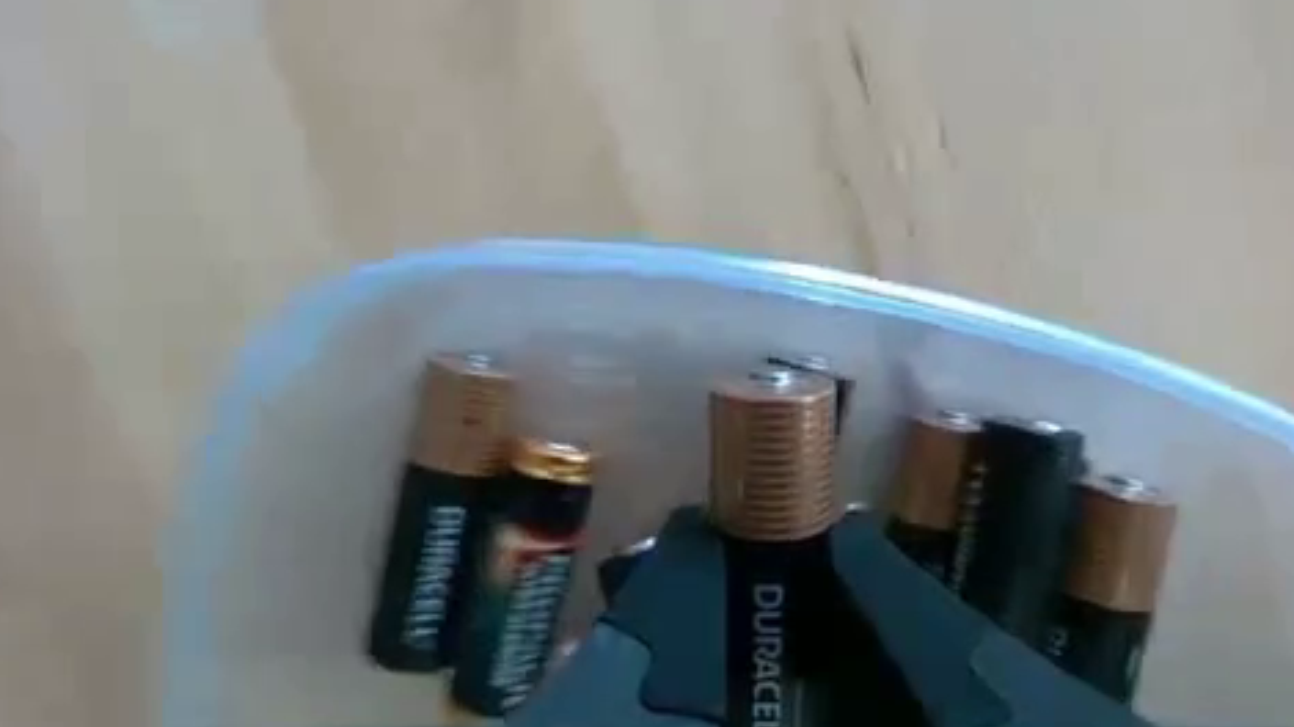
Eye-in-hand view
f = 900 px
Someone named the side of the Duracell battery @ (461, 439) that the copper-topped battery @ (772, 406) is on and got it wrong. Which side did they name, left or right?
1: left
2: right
1: left
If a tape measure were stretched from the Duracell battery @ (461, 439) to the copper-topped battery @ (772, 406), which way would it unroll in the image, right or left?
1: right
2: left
1: right
